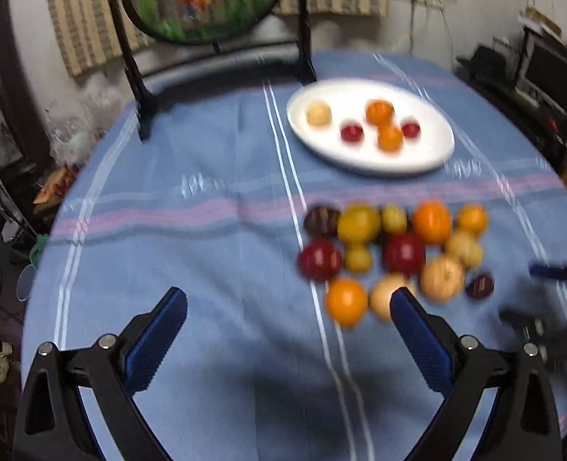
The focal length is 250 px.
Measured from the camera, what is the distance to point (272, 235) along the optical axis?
0.261 m

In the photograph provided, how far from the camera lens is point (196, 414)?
6.31 inches

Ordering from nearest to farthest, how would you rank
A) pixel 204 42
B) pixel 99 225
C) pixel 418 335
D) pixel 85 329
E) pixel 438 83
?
1. pixel 418 335
2. pixel 85 329
3. pixel 99 225
4. pixel 204 42
5. pixel 438 83

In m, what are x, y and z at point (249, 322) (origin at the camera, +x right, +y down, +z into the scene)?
(-0.030, 0.080, 0.208)

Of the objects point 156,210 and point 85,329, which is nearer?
point 85,329

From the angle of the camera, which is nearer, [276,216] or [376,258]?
[376,258]

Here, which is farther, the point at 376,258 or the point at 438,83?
the point at 438,83

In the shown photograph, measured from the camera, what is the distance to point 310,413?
0.159m

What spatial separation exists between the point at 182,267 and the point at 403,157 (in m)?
0.309

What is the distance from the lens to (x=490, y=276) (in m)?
0.187

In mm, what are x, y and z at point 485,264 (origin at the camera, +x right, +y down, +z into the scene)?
(225, 42, 215)

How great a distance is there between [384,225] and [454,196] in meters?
0.140

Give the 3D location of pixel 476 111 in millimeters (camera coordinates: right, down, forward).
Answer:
(408, -244, 374)

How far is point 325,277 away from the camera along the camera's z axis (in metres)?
0.212

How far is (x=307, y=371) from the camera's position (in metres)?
0.181

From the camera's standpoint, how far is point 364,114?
0.378 m

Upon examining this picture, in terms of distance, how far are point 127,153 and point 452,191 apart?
1.682 ft

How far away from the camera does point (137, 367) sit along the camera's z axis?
6.4cm

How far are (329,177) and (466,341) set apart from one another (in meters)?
0.261

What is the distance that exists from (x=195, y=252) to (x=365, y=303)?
172 millimetres

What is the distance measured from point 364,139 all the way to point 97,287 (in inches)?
15.81

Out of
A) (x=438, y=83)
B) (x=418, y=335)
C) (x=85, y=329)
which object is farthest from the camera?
(x=438, y=83)

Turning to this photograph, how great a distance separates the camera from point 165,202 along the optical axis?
296 mm
